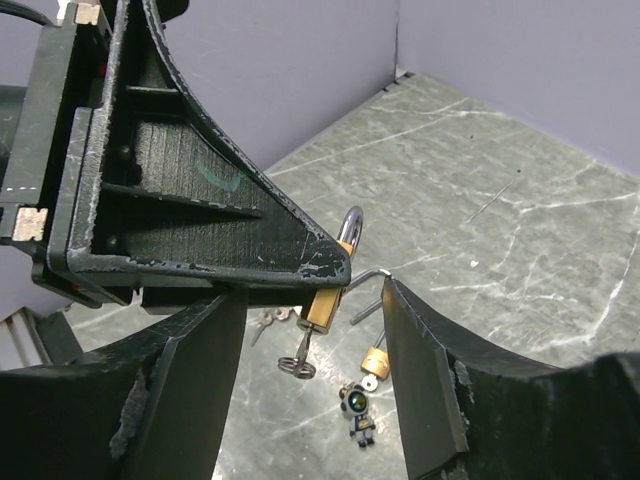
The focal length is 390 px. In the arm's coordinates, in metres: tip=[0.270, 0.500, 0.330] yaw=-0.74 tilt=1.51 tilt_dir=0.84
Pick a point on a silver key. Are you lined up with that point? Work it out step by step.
Silver key: pixel (265, 319)
Where the gripper would land, going straight down: (313, 286)
Offset right in the image ≈ -0.111 m
Offset up in the image ≈ 0.130 m (measured in the arm's xy plane; from this camera angle, the point appears below the landing spot)
Image right, in the arm's axes = (cos(yaw), sin(yaw)) = (cos(-0.74), sin(-0.74)) = (0.738, -0.674)
Image up, in the arm's axes = (-sin(yaw), cos(yaw)) = (0.674, 0.738)
Move = offset right × image right + offset up × image up = -0.111 × (0.738, -0.674) + 0.130 × (0.674, 0.738) = (0.006, 0.171) m
Goal = tip + move = (0.270, 0.500) + (0.006, 0.171) = (0.276, 0.671) m
Distance to move = √(0.006² + 0.171²) = 0.171 m
Lined up (within 0.02 m)? 0.171 ≥ 0.02, so no
